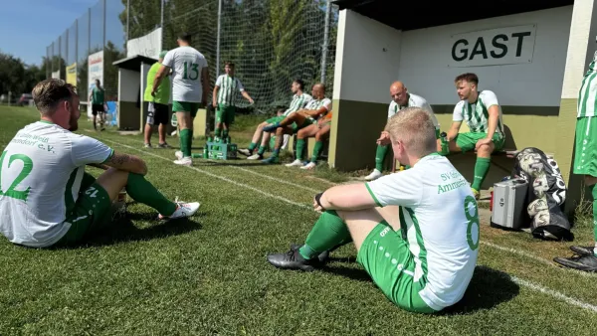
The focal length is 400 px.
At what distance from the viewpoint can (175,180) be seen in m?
4.90

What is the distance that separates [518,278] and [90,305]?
247cm

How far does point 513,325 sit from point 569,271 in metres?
1.13

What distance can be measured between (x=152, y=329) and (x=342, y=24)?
563 centimetres

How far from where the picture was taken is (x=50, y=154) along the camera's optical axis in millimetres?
2400

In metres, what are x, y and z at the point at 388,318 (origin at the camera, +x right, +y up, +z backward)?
(0.43, -0.72, -1.92)

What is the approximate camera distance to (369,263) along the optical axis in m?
2.09

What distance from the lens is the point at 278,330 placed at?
1.78m

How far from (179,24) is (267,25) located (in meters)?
4.43

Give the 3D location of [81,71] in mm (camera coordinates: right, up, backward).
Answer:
(-15680, 6997, -29031)

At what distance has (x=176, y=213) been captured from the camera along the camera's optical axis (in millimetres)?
3275

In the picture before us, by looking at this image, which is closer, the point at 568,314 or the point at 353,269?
the point at 568,314

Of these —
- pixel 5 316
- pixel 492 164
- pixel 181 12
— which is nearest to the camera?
pixel 5 316

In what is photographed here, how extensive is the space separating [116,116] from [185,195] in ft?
46.7

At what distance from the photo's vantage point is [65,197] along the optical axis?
8.30 ft

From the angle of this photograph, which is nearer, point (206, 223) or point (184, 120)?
point (206, 223)

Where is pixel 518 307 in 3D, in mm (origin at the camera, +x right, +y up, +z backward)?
(1167, -740, -2131)

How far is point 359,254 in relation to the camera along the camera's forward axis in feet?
7.06

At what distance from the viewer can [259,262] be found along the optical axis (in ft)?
8.29

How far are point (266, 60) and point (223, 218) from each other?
9574 millimetres

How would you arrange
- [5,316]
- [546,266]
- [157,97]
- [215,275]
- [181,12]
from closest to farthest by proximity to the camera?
[5,316] → [215,275] → [546,266] → [157,97] → [181,12]

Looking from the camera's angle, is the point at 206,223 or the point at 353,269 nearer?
the point at 353,269

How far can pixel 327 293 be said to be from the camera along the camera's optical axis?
2.15m
